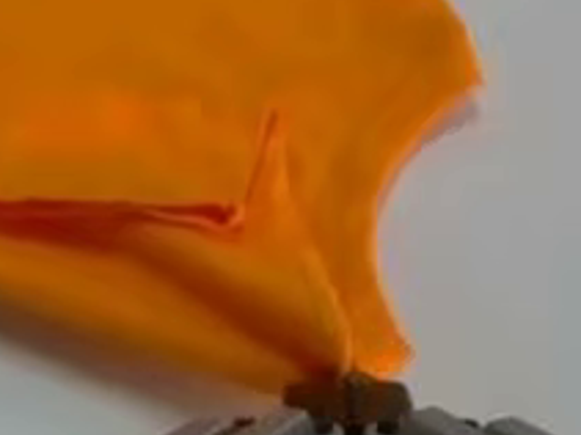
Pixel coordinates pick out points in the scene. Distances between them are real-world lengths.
The spot at pixel (108, 425) and the spot at pixel (287, 141) are 12.1 cm apart.
The spot at pixel (337, 207) appears at a camera distance of 30.0 cm.
The depth of the spot at pixel (579, 4) is 42.2 cm.
The distance from the camera to the spot at pixel (108, 425) is 23.9 cm.
The camera sees the spot at pixel (42, 70) at a depth of 31.7 cm.
Weighing the spot at pixel (287, 141) against the spot at pixel (155, 224) for camera distance, the nearer is the spot at pixel (155, 224).
